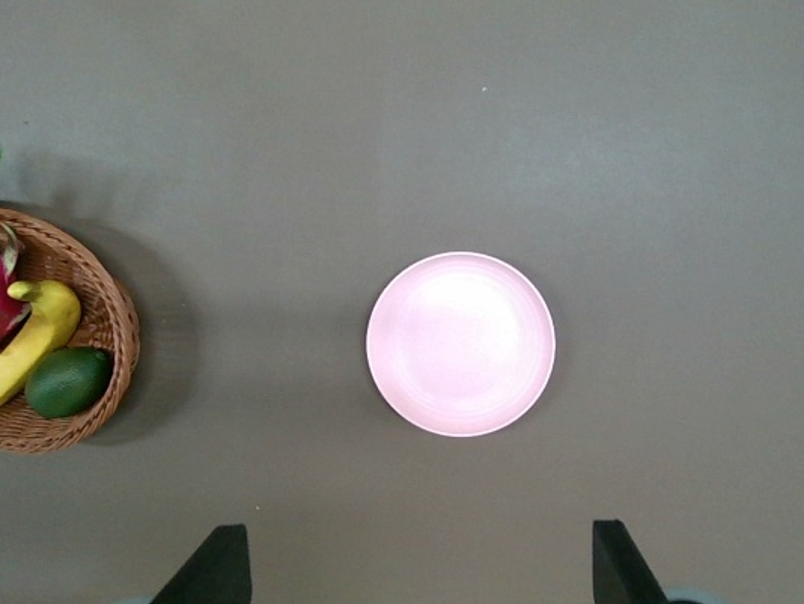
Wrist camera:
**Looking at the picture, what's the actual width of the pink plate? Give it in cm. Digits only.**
20

